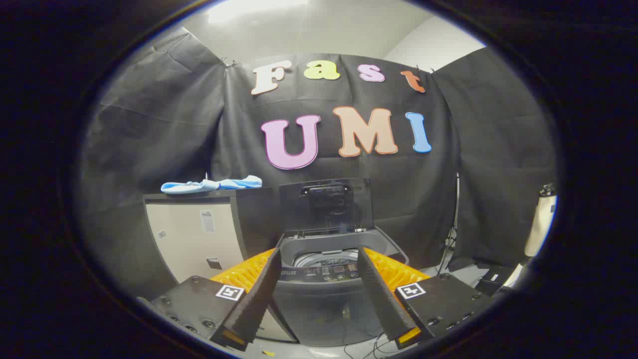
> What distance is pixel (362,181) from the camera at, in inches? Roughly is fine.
About 25 inches
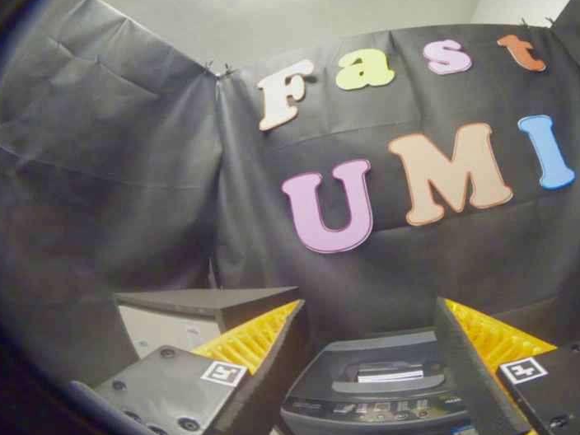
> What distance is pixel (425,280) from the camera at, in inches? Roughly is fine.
About 26 inches
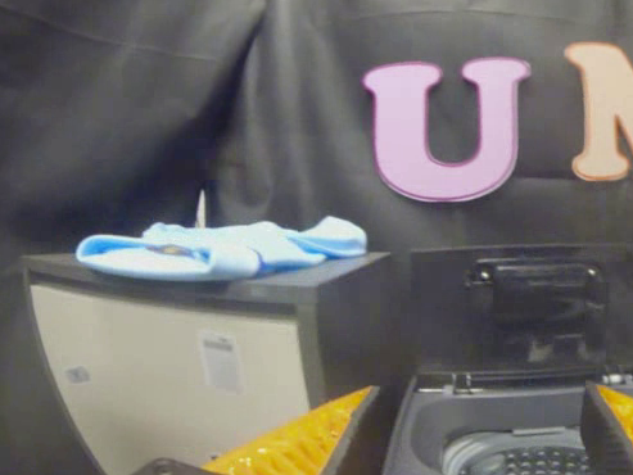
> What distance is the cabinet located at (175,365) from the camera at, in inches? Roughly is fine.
About 14 inches
